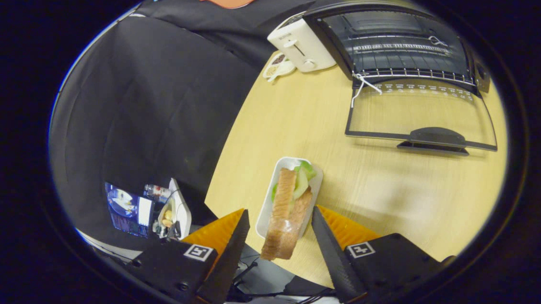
Depth of the white pop-up toaster seen at 301,45 from the viewer?
roughly 27 centimeters
Relative to the camera, is the small dish seen at 276,65 nearer than point 398,128? Return a boolean.
false
From where the camera is, is the wooden table seen at 391,190 the more distant one compared to point 345,92? Return a boolean.
false
Need depth of point 366,217 from the camera.
roughly 18 centimeters
What distance is point 311,262 from the camera at?
roughly 21 centimeters
